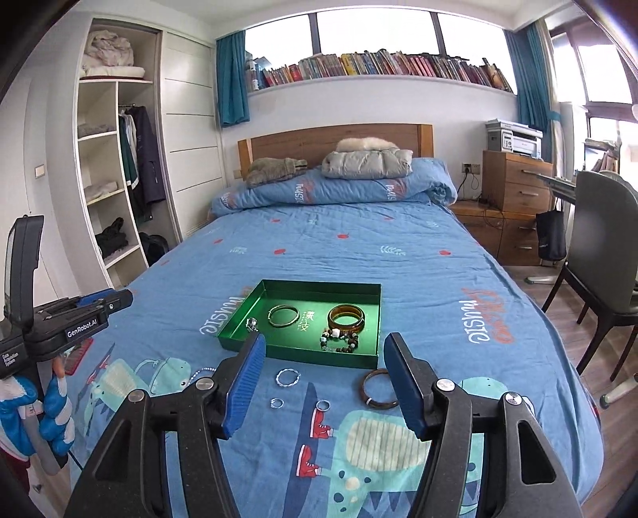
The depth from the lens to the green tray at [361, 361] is 0.4 m.
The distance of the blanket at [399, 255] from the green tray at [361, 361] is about 0.5 m.
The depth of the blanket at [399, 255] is 0.8 m.
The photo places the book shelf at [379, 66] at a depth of 1.4 m.
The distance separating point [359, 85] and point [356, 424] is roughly 2.0 m.
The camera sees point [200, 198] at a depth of 1.7 m.
